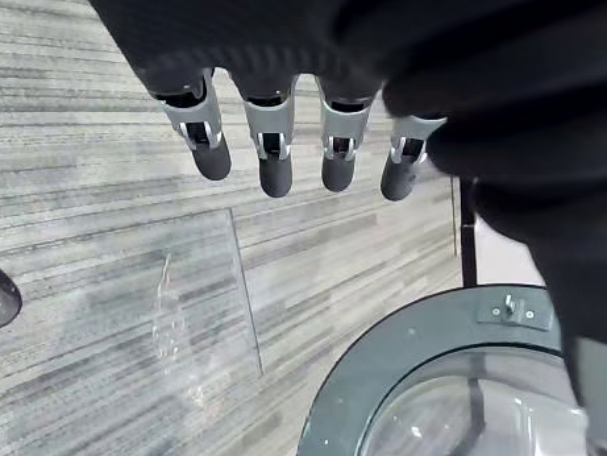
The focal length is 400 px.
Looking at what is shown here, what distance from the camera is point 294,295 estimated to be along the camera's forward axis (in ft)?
2.471

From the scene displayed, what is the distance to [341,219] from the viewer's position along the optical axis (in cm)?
84.3

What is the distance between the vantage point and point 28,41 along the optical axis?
47.7cm

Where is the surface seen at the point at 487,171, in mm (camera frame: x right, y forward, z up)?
(30, 62, 9)

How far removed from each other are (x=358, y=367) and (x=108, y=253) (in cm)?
34.1

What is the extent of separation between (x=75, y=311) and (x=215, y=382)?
0.232 m

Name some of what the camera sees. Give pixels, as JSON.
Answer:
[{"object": "dark-rimmed round glass washing-machine door", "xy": [327, 436]}]

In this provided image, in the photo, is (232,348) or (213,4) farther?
(232,348)

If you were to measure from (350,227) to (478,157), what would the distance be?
80.5 cm

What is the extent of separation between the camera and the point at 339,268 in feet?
2.761

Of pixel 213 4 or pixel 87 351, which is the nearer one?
pixel 213 4

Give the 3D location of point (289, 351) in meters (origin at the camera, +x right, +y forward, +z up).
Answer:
(-0.026, 0.746, -0.231)

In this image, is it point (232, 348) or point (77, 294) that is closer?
point (77, 294)

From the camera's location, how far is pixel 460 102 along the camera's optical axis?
0.060 meters

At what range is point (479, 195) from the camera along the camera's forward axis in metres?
0.069

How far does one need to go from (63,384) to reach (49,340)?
0.056 m

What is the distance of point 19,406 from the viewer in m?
0.471

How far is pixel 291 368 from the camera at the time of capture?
0.748m
